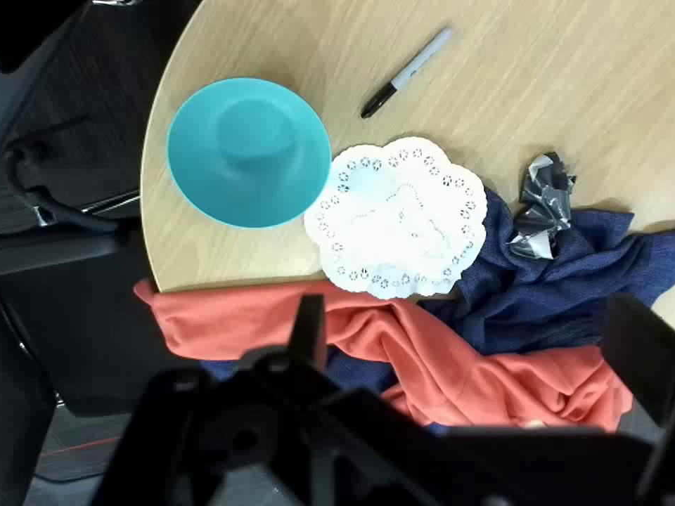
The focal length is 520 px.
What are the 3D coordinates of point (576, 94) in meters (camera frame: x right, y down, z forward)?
(0.285, -0.189, 0.599)

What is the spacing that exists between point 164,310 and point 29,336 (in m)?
0.549

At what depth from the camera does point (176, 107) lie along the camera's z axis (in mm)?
583

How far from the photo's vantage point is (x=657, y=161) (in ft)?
2.133

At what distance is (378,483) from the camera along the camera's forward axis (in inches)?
3.17

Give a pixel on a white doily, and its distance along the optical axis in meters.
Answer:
(396, 217), 0.659 meters

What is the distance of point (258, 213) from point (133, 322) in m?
0.605

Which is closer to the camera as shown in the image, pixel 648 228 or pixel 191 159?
pixel 191 159

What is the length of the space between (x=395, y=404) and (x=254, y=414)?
66.8 centimetres

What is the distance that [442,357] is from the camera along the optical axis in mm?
672

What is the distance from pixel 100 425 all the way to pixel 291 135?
1585 millimetres

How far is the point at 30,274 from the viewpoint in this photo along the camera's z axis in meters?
1.014

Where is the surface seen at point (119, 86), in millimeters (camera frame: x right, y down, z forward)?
(-524, -401, 1276)

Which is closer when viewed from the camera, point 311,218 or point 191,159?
point 191,159

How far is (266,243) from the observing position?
2.245ft

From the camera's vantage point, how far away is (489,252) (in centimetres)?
68.7

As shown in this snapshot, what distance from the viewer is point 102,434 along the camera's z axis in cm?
182.1

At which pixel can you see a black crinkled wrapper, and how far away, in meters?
[543, 206], 0.648 meters

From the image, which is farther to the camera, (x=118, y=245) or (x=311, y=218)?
(x=118, y=245)
